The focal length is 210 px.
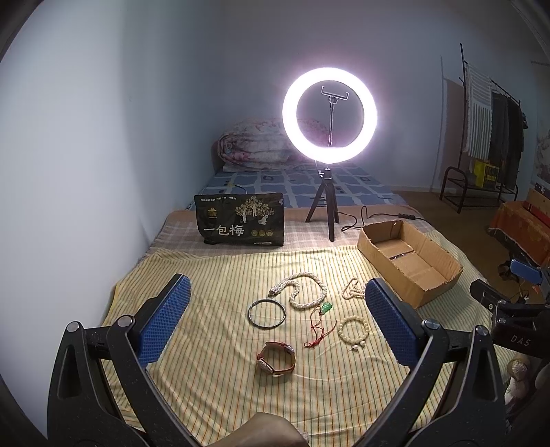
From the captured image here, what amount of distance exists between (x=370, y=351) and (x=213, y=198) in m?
0.49

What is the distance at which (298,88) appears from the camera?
1.416ft

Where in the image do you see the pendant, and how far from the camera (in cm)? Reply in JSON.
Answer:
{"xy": [326, 308], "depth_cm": 36.8}

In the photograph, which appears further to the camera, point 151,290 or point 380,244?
point 380,244

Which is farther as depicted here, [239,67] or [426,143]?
[426,143]

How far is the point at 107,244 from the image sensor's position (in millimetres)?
366

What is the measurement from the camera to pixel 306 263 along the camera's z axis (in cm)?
49.2

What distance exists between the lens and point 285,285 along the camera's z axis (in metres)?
0.43

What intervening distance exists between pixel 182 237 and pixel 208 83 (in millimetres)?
1008

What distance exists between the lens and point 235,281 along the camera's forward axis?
444mm

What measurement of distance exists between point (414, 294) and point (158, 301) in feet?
1.37

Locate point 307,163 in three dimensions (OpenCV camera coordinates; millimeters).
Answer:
(208, -344, 1323)

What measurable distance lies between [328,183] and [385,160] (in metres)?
1.60

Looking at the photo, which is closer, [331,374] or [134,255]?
[331,374]

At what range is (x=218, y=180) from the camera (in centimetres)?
120.2

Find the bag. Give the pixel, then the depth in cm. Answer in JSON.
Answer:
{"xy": [241, 224], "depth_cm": 54.9}

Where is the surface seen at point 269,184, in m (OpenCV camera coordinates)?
(-0.031, -0.169, 1.078)

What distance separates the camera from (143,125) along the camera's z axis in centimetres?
49.9

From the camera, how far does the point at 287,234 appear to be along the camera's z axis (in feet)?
2.04
